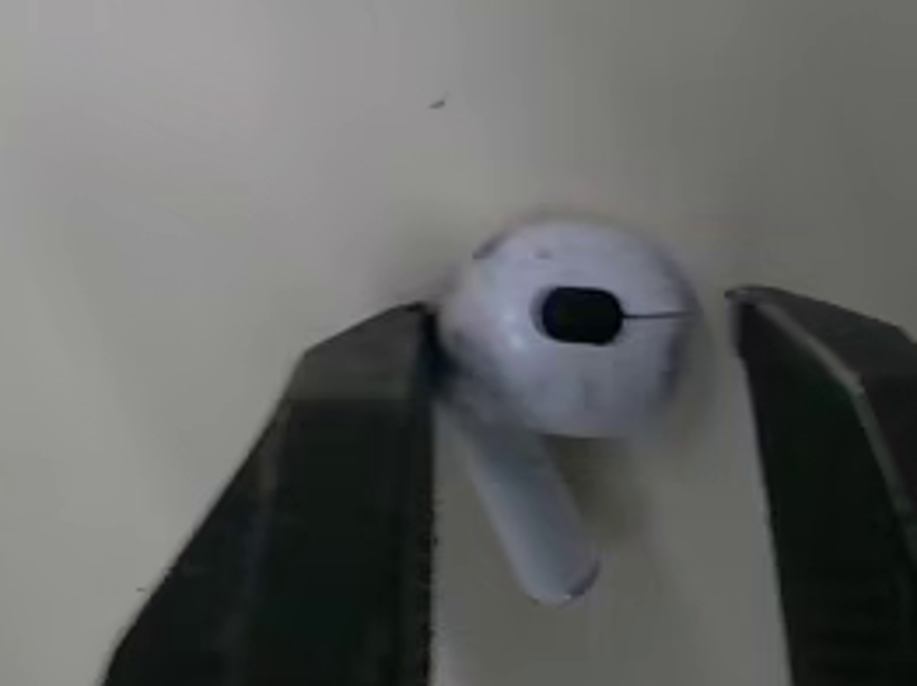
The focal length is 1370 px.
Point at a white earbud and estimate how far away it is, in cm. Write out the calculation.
Position in the image: (568, 316)
Opposite edges: (490, 512), (605, 226)
Size in the image = √((605 - 490)² + (512 - 226)²) = 308 px
True size ≈ 2.4 cm
Depth = focal length × true size / size in the image = 1370 × 2.4 / 308 = 10.7 cm
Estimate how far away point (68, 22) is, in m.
0.097
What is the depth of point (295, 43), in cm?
9.8
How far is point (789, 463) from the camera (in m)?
0.085
